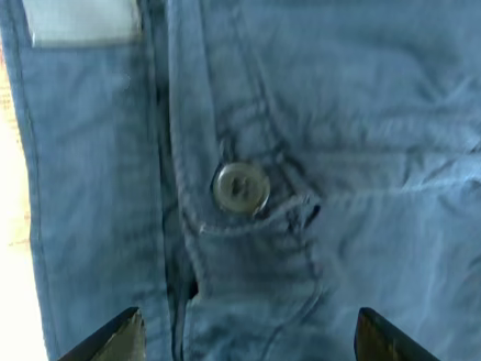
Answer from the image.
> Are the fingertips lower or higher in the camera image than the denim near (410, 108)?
Lower
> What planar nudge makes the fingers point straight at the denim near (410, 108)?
Right by 67 mm, then up by 40 mm
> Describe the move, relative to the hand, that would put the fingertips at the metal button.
Left by 3 mm, then up by 22 mm, then forward by 46 mm
